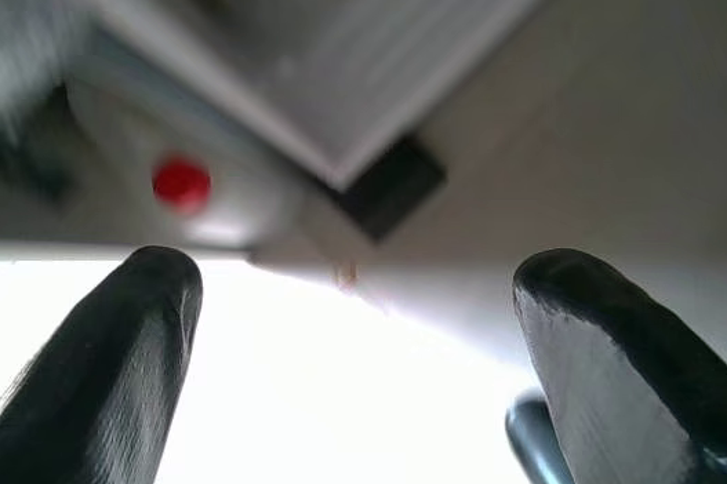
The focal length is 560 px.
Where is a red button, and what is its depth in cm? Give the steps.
Location: (181, 179)
Edge pixels: (155, 168), (207, 200)
Span in pixels = sqrt((207 - 155)^2 + (200 - 168)^2) = 61 px
Real span: about 4.7 cm
Distance from the camera = focal length * real span / span in pixels = 560 * 4.7 / 61 = 43.1 cm
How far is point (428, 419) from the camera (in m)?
0.636
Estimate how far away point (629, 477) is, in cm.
7.0
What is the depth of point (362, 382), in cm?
66.0
